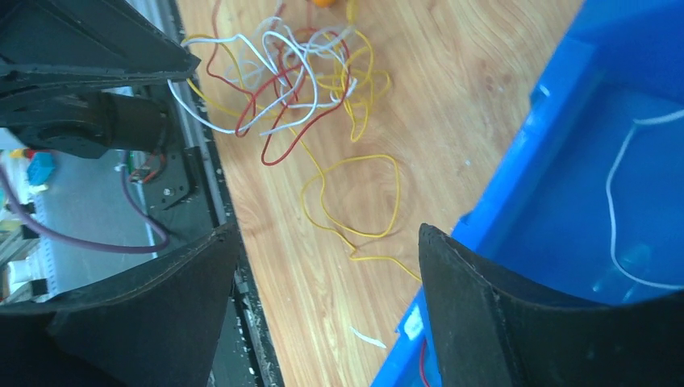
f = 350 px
Question: Is pixel (555, 329) located more distant from the camera compared to pixel (55, 35)? Return JSON.
Answer: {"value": false}

Question: Let me know the depth of pixel (314, 134). (in millimeters) A rough figure will do. Return JSON.
Answer: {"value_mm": 309}

Question: Pixel (351, 358) closer than 640mm to the lens? Return JSON.
Answer: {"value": true}

Question: Could you tell me how far apart pixel (555, 329) and pixel (446, 143) really are, in millimeters? A rough figure will do. Return JSON.
Answer: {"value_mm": 206}

